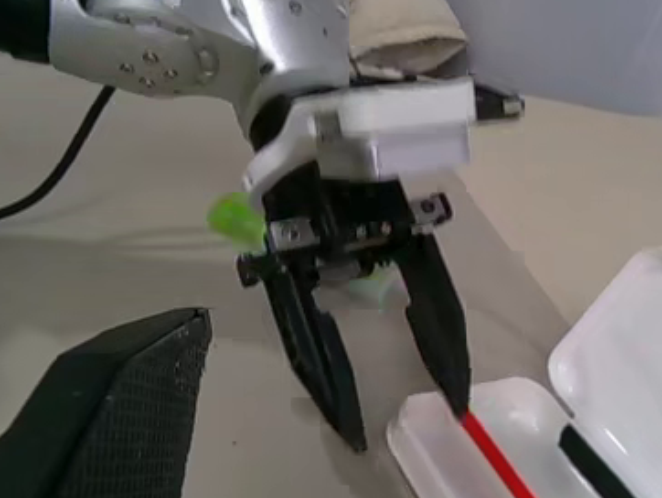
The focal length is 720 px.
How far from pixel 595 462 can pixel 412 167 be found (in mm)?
170

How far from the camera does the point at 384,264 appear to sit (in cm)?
30.1

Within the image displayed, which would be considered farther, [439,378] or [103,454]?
[439,378]

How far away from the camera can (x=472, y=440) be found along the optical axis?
316 mm

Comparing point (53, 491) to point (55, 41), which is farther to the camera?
point (55, 41)

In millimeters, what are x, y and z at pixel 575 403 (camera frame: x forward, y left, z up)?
(320, -112, -71)

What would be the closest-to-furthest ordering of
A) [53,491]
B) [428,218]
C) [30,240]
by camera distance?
[53,491] → [428,218] → [30,240]

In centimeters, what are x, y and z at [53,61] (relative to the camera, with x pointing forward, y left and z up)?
(29.3, 10.7, 7.3)

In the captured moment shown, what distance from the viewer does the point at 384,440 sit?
1.037 feet

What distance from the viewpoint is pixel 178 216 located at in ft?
1.345

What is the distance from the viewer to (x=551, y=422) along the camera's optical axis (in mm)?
334

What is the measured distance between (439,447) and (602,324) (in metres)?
0.094

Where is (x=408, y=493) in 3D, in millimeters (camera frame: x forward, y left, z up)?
(294, -32, -102)

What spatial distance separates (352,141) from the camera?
221 millimetres

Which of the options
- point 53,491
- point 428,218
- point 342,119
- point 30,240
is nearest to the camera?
point 53,491

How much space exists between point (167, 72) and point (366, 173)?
0.114 meters

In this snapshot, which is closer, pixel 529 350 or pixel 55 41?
pixel 55 41

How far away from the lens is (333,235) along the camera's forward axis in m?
0.261

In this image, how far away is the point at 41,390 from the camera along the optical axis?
0.242 feet

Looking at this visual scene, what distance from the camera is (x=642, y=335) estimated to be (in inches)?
12.07

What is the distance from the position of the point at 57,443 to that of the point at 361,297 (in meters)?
0.328

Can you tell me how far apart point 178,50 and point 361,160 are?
0.337ft
